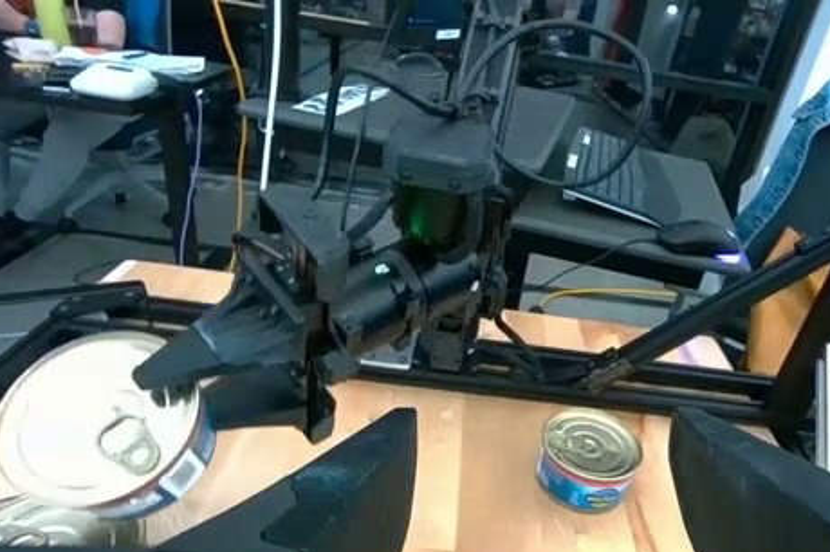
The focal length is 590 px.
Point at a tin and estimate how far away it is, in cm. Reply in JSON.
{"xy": [103, 451], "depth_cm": 27.4}
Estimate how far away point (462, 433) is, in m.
0.535
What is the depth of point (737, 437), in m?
0.092
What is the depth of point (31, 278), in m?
2.001
